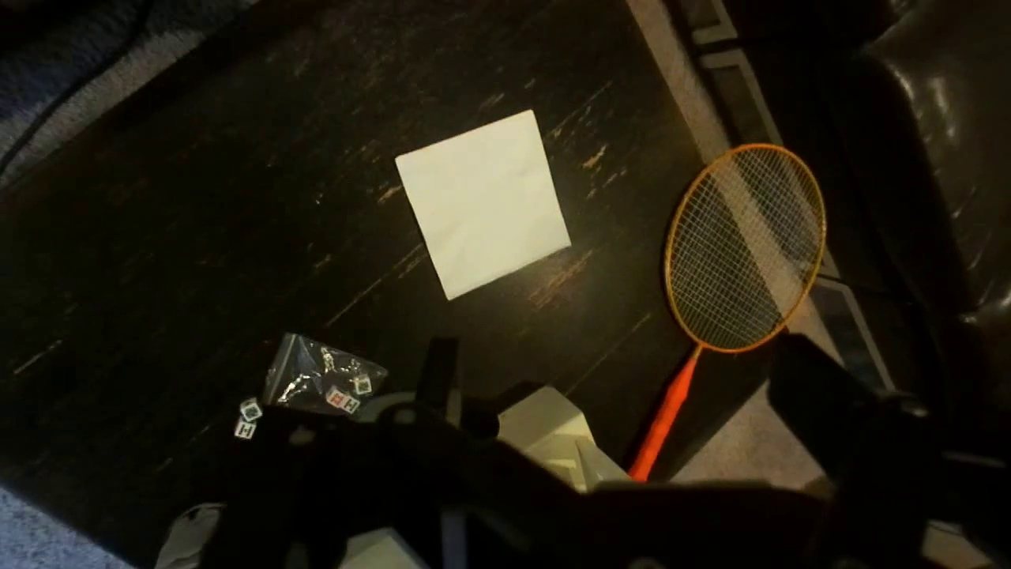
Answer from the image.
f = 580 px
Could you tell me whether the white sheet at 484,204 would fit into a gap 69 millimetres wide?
Nope
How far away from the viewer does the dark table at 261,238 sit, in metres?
Around 0.580 metres.
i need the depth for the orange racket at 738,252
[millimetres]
801 millimetres.
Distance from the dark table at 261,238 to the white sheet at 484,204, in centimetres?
I'd say 23.9 centimetres.
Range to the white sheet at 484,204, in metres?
Somewhere near 0.662 metres.
